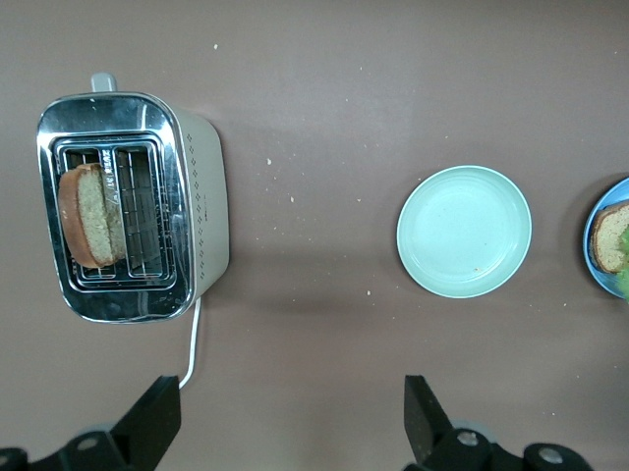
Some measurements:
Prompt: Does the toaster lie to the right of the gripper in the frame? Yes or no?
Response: No

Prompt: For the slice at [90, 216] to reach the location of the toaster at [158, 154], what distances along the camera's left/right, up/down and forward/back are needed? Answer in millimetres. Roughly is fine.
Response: 60 mm right / 65 mm up / 17 mm forward

